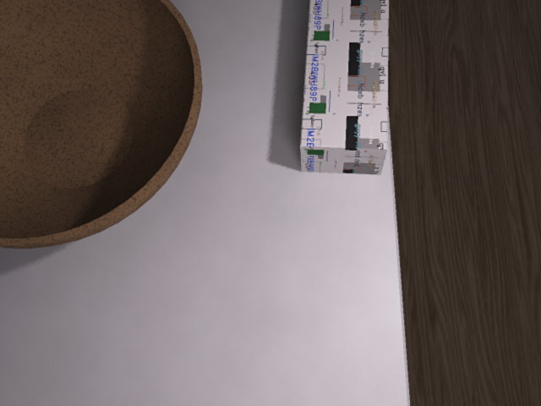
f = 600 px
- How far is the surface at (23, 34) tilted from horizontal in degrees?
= 47
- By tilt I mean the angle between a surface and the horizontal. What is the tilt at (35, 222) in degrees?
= 41
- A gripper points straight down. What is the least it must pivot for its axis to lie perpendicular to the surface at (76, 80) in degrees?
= 30
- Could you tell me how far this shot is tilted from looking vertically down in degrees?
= 21
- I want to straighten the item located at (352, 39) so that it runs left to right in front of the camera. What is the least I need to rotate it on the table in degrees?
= 86
